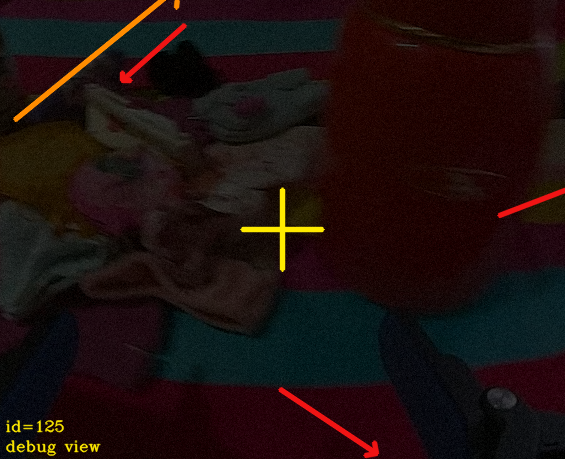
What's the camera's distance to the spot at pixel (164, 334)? That's 25.5 cm.
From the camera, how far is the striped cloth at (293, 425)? About 21.6 cm from the camera.
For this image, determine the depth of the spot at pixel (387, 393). 22.4 cm, roughly.
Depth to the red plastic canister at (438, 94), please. Close to 15.5 cm.
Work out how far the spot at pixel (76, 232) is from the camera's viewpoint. Somewhere near 24.6 cm.
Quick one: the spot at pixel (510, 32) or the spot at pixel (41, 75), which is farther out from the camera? The spot at pixel (41, 75) is further.
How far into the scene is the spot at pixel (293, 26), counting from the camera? Close to 50.2 cm.
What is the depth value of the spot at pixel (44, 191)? Maybe 25.2 cm.
